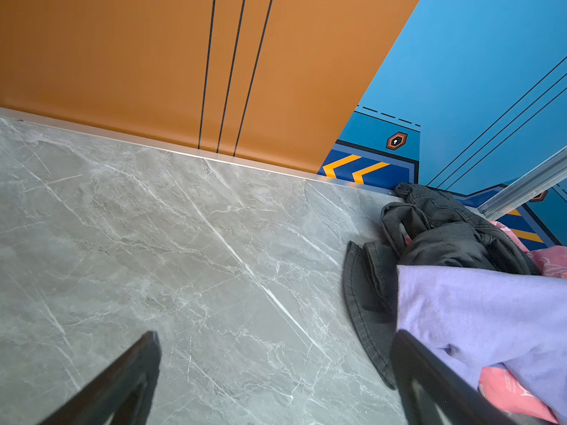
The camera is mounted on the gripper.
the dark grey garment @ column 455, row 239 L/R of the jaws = right
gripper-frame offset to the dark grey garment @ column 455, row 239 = 0.288 meters to the right, 0.125 meters down, 0.256 meters forward
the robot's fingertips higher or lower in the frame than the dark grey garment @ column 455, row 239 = lower
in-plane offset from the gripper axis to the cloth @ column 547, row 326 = 0.333 meters to the right, 0.164 meters down
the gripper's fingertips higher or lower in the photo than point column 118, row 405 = higher
